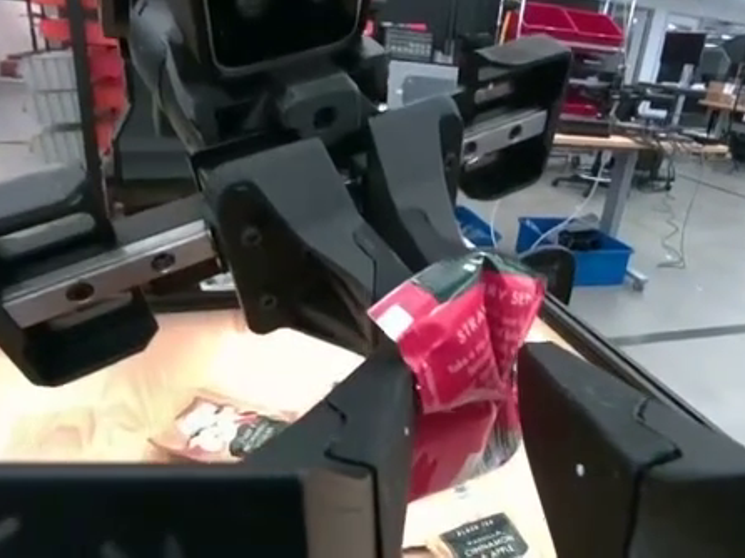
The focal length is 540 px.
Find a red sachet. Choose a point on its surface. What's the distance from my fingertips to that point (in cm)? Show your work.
Where the fingertips would meet: at (466, 352), depth ≈ 10.9 cm
Red sachet: at (456, 314), depth ≈ 10.1 cm
Forward = object depth - fingertip depth = 10.1 - 10.9 = -0.8 cm
Right of the fingertips ≈ -0.2 cm
Down from the fingertips ≈ -0.8 cm
Total distance = sqrt(forward^2 + right^2 + down^2) = sqrt((-0.8)^2 + (-0.2)^2 + (-0.8)^2) = 1.1 cm
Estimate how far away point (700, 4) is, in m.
4.697
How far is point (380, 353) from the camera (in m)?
0.093
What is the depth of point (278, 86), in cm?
15.1
